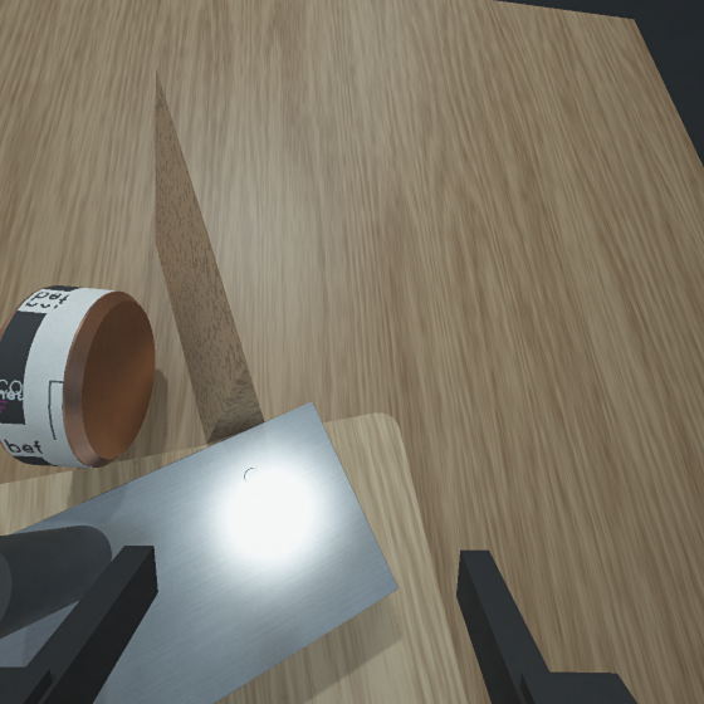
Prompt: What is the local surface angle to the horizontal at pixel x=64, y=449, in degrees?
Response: 61°

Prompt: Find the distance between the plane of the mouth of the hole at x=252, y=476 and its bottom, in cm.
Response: 0.6 centimetres

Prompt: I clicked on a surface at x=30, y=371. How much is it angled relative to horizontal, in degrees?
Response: 15°

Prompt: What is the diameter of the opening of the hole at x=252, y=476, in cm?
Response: 0.8 centimetres

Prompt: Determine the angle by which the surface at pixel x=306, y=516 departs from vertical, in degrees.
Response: 90°

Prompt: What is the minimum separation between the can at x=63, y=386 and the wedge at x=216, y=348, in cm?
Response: 1.6 centimetres

